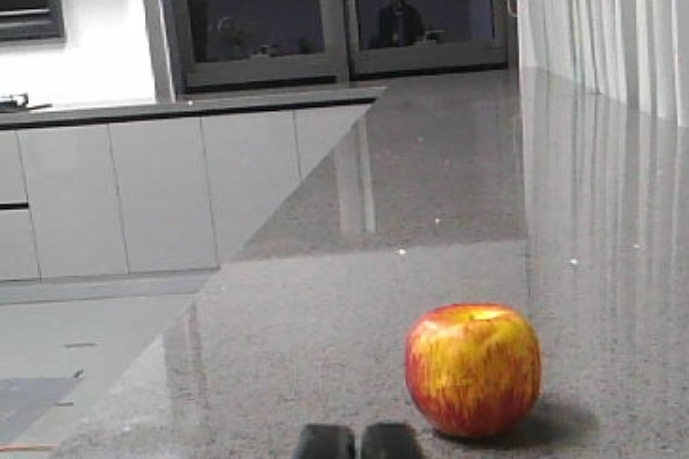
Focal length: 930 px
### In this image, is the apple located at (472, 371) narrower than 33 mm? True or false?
false

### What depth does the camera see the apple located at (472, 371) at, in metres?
0.466 m

